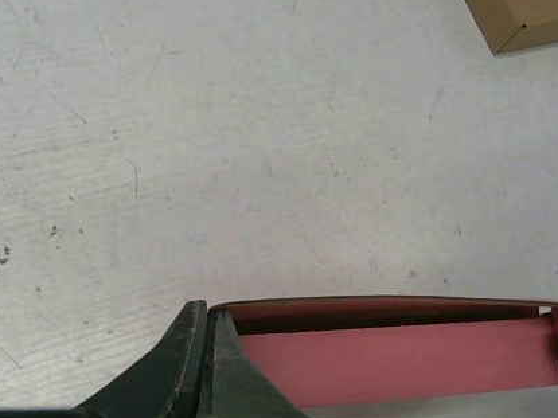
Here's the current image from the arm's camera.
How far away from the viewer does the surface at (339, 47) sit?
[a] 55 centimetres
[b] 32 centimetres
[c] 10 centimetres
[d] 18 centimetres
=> [b] 32 centimetres
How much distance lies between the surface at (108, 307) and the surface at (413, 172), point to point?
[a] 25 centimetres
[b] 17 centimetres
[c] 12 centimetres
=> [b] 17 centimetres
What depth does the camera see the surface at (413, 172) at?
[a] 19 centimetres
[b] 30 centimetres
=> [b] 30 centimetres
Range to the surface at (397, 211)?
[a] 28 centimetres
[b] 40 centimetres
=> [a] 28 centimetres
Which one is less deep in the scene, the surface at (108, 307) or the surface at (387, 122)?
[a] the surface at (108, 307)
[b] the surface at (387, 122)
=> [a] the surface at (108, 307)
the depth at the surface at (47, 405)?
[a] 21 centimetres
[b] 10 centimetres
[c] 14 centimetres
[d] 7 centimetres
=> [a] 21 centimetres
